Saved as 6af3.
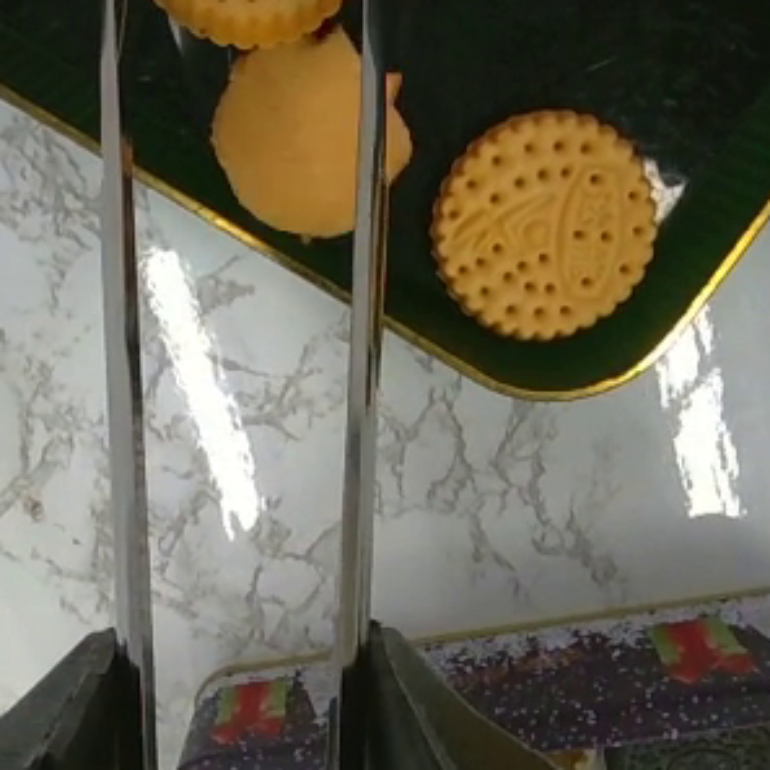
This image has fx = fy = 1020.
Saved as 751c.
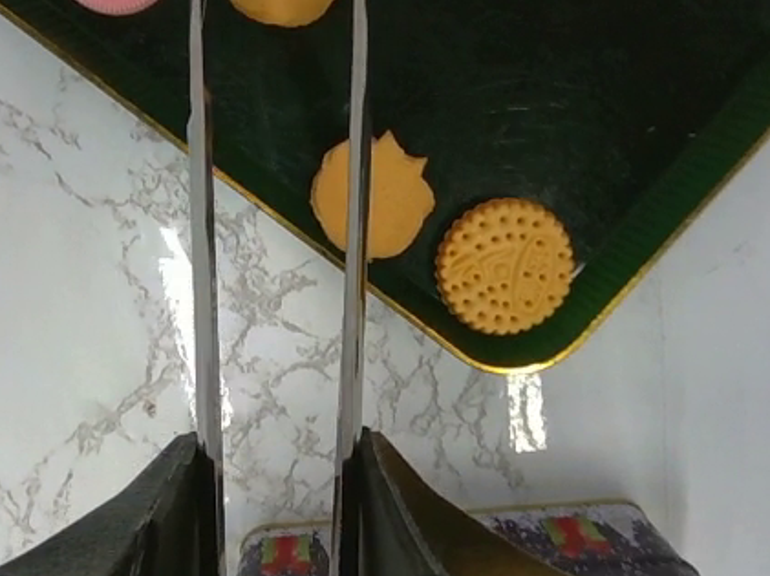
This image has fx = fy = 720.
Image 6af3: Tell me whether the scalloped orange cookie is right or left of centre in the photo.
right

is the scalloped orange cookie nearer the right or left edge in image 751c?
right

